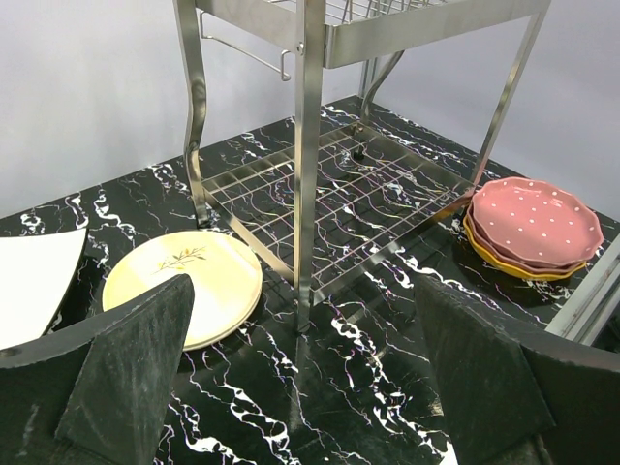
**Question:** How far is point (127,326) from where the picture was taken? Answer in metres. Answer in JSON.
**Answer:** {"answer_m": 0.09}

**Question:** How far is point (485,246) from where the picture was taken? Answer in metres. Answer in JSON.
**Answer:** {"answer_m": 0.60}

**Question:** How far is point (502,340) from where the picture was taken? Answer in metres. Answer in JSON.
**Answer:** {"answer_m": 0.08}

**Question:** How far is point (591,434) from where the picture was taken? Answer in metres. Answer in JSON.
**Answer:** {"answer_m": 0.06}

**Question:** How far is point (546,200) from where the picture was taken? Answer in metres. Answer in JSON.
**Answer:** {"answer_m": 0.65}

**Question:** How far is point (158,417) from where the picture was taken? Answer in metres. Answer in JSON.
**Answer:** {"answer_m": 0.11}

